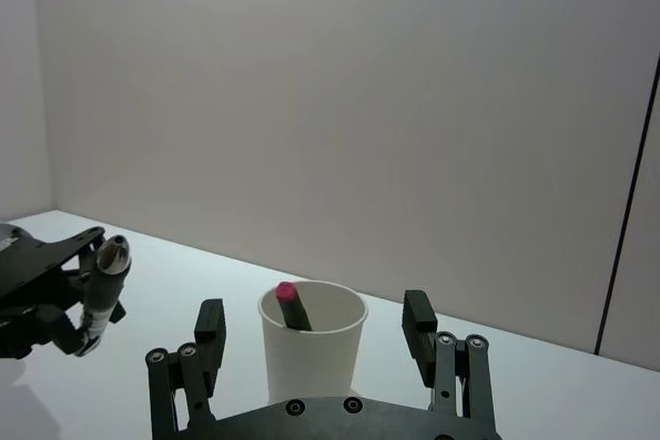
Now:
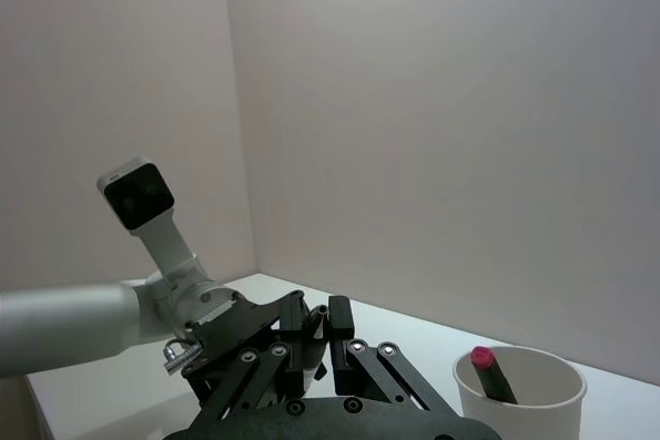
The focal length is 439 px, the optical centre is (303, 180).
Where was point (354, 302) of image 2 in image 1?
[163, 241]
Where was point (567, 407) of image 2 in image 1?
[352, 329]
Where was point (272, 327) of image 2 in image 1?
[62, 268]
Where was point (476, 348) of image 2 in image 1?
[281, 284]
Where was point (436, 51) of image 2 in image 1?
out of view
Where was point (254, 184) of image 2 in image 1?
[55, 108]
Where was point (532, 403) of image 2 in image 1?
[325, 329]
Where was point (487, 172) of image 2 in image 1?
[306, 120]
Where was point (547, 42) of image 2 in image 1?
[372, 3]
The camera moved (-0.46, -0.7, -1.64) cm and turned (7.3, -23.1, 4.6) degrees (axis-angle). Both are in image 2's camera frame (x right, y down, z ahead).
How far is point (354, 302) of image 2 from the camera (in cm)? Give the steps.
Same point in image 1: (163, 241)
Lens distortion: small
Corrected for the turn = (163, 241) rotated by (-7.3, 23.1, -4.6) degrees = (351, 300)
Parallax in x = 351 − 354 = -3 px, too small to triangulate
Depth by eye ≈ 79.4 cm
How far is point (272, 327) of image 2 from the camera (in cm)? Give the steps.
Same point in image 1: (62, 268)
Lens distortion: small
Corrected for the turn = (62, 268) rotated by (-7.3, 23.1, -4.6) degrees = (264, 325)
Parallax in x = 264 − 272 = -8 px, too small to triangulate
Depth by eye ≈ 29.5 cm
